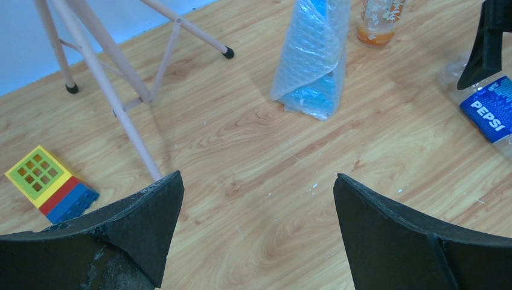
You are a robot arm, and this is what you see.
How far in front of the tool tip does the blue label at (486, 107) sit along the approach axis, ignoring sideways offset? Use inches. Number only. 8.6
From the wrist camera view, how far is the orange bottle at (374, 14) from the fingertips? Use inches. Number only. 17.4
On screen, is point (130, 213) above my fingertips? no
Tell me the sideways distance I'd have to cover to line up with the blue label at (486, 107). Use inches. 13.6 to the right
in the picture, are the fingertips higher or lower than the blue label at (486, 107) lower
